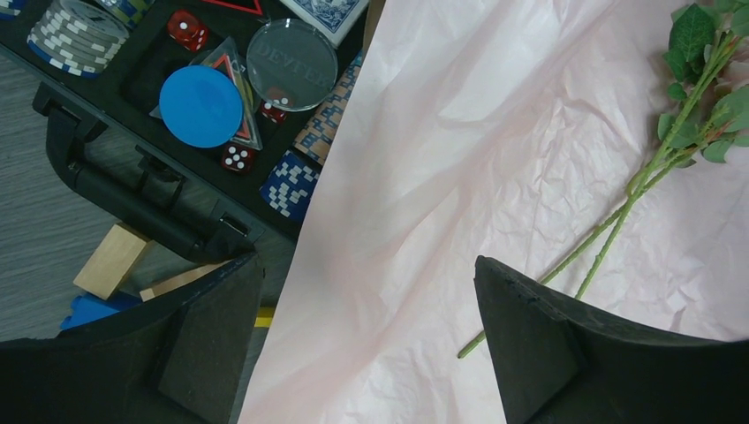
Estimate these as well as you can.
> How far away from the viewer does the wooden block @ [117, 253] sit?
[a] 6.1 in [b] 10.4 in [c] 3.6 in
[b] 10.4 in
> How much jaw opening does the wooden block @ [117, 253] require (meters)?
0.027 m
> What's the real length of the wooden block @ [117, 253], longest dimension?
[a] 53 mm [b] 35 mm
[a] 53 mm
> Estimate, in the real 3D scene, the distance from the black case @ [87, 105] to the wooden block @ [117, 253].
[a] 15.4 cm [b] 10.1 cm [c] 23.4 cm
[b] 10.1 cm
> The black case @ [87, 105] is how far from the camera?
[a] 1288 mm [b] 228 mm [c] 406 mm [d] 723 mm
[b] 228 mm
